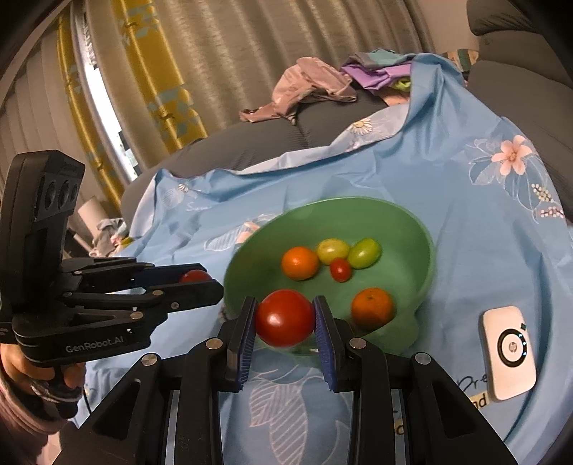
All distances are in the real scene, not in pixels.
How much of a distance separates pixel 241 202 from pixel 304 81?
39.6 cm

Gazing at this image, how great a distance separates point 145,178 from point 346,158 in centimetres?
71.7

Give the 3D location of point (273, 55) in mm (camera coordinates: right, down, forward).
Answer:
(-56, -898, 755)

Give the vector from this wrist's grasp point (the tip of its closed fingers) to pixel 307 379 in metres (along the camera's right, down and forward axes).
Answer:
(0.019, 0.089, 0.050)

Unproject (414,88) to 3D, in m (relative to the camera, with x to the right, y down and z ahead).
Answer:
(0.317, -0.386, 0.370)

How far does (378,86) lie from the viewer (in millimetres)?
444

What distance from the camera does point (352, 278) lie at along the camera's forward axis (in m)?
0.258

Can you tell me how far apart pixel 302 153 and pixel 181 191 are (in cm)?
40.5

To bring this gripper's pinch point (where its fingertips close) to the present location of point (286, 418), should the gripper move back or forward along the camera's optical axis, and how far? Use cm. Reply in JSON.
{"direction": "forward", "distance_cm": 2.3}

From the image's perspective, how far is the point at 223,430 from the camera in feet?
0.473

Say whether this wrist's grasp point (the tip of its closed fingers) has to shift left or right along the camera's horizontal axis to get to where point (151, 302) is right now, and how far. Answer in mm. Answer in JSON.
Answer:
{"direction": "left", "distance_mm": 75}

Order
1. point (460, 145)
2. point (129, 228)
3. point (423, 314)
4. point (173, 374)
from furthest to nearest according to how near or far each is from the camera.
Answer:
1. point (129, 228)
2. point (460, 145)
3. point (423, 314)
4. point (173, 374)

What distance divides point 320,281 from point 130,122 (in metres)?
1.230

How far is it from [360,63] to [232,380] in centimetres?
75.5

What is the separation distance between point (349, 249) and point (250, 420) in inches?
9.00

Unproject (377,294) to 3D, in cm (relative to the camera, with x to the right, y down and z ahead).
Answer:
(8.6, 4.6, 19.0)

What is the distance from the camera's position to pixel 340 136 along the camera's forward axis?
1.675ft

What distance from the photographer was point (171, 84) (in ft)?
2.584

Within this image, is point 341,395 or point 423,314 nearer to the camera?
point 341,395

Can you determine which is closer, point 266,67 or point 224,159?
point 224,159

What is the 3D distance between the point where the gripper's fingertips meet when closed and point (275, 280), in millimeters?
156

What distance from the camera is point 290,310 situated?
104 millimetres

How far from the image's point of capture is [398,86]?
0.423 meters

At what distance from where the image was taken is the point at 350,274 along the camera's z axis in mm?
255

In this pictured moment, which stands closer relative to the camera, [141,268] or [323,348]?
[323,348]

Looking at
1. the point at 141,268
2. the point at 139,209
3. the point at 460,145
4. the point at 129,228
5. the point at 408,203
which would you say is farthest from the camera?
the point at 129,228

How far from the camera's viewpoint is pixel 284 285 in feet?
0.934
